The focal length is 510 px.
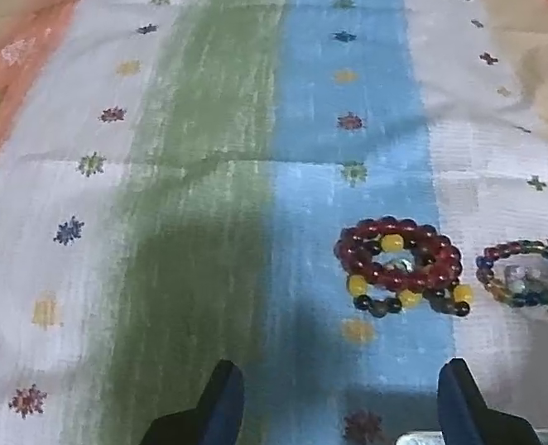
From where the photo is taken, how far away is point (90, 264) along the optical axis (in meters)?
0.306

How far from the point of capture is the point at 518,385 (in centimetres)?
26.2

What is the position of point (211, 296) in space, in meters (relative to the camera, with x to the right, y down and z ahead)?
(-0.037, 0.043, 0.296)

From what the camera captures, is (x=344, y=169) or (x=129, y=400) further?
(x=344, y=169)

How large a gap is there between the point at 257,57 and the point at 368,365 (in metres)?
0.285

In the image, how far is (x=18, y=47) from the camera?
452 millimetres

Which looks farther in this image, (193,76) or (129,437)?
(193,76)

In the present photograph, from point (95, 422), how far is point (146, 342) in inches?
2.14

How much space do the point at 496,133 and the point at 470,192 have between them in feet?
0.228

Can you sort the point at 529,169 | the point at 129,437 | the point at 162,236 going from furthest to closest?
the point at 529,169 → the point at 162,236 → the point at 129,437

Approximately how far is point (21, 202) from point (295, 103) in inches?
8.78

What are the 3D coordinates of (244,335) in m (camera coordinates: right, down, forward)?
(-0.017, 0.063, 0.282)

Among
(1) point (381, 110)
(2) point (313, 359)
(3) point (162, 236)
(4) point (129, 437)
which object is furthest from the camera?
(1) point (381, 110)

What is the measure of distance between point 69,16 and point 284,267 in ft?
1.221

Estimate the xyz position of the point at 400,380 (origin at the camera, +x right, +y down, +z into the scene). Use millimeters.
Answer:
(70, 88, 269)

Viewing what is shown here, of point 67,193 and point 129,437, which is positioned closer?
point 129,437

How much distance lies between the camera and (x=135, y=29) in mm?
459

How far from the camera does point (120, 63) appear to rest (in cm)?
42.9

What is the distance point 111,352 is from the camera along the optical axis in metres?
0.273

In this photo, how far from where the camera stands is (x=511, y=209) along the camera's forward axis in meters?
0.336

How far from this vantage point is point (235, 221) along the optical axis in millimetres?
330

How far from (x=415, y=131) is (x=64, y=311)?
0.919ft

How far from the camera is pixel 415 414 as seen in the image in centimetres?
25.7
